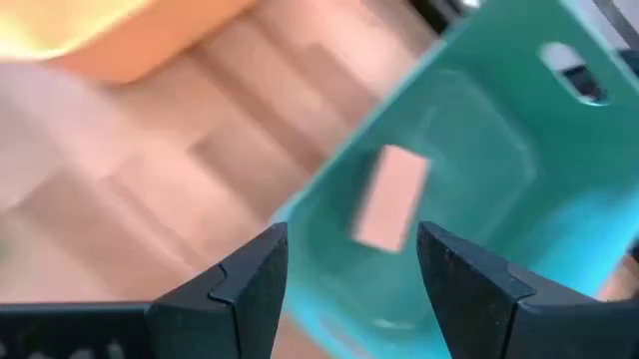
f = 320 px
sensor-to-teal bin @ x=518, y=199 distance - 24 cm
the teal bin @ x=518, y=199 left-right relation to gripper - right
